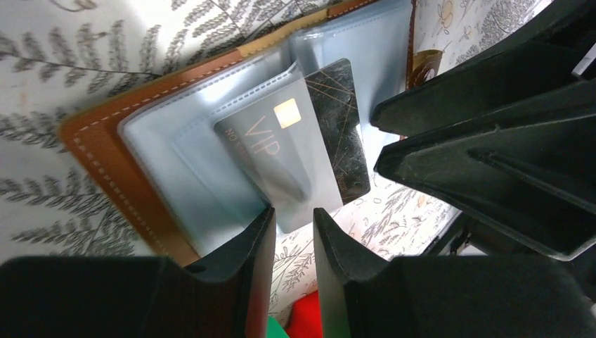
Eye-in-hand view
How far does the dark credit card at [291, 141] sit from the point at [389, 201] in inches? Roughly is fine. Don't use digits.
Answer: six inches
2 inches — is the dark credit card at [291, 141] closer than that to the camera?
Answer: no
Distance from camera to the point at [388, 78]: does it exceed 10 inches?
Answer: no
Give the depth of the card holder at [140, 183] relative to the camera. I need it in inches. Roughly is fine. Don't use digits.
Answer: four inches
Depth to the point at [427, 24], please. I need it in inches. Roughly is fine. Don't use digits.
Answer: seven inches
For this image, is the point at [168, 22] less than 2 inches away from the camera?
Answer: no
